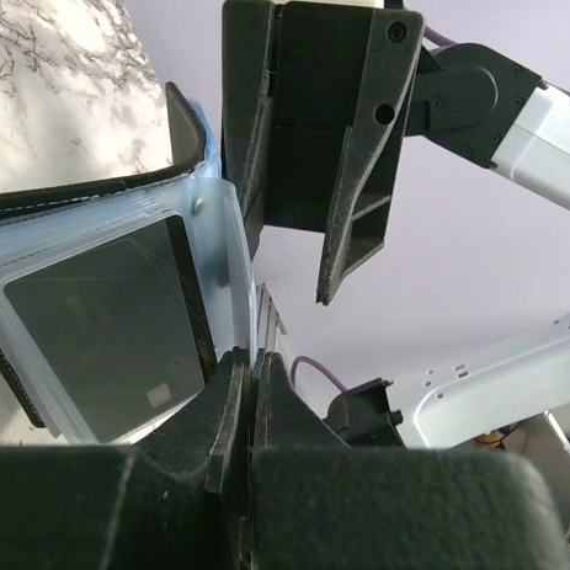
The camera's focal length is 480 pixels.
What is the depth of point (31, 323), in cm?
14.4
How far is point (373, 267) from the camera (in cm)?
68.0
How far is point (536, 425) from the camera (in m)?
0.86
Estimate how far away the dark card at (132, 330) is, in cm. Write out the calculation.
True size: about 5.3 cm
Opposite edges: (51, 365), (202, 302)
Size in the image = sqrt((202 - 51)^2 + (365 - 302)^2) = 164 px
Depth = focal length * true size / size in the image = 480 * 5.3 / 164 = 15.5 cm
